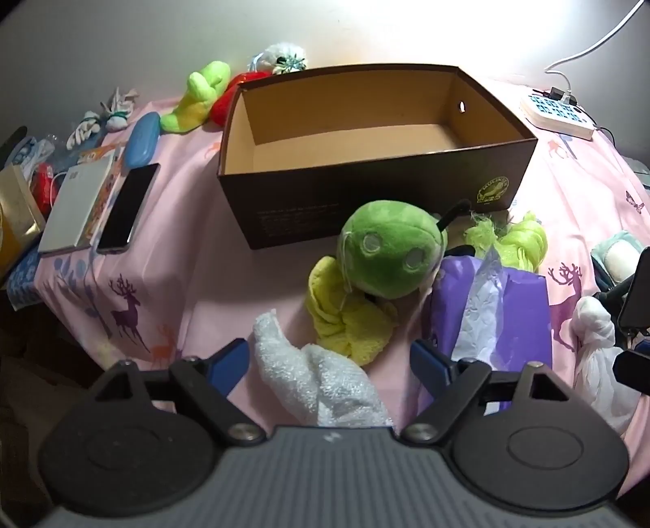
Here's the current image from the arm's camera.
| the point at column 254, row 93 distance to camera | 36.3cm |
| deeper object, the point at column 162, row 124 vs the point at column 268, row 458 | the point at column 162, row 124 |
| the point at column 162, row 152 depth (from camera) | 47.8cm |
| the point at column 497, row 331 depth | 19.6cm |
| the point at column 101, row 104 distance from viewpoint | 51.0cm |
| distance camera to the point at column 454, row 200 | 30.6cm |
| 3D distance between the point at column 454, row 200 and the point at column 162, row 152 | 51.1cm |
